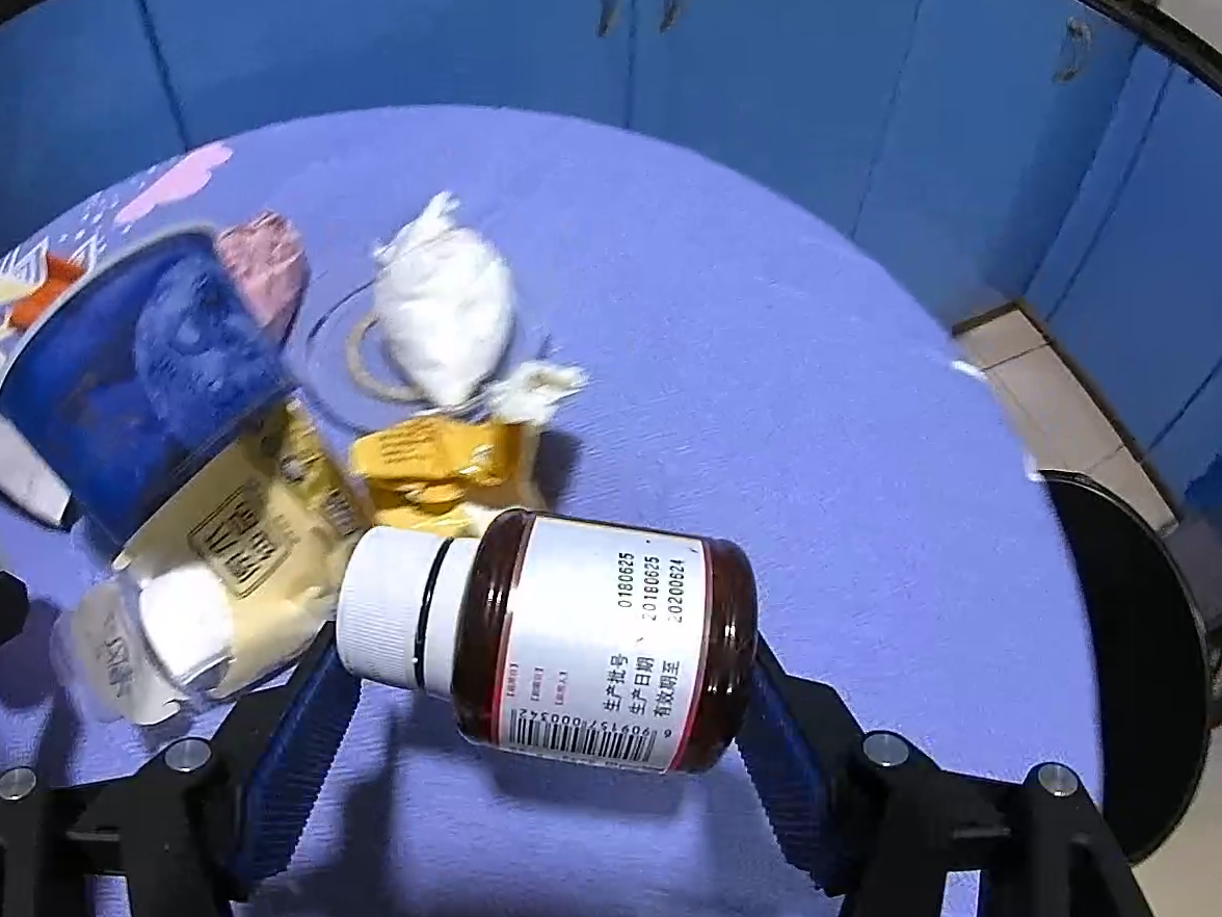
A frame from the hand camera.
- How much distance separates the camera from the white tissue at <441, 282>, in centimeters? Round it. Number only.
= 20
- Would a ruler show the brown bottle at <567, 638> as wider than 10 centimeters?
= Nope
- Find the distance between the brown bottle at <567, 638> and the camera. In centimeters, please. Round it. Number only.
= 9
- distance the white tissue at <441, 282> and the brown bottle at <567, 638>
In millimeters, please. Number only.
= 145
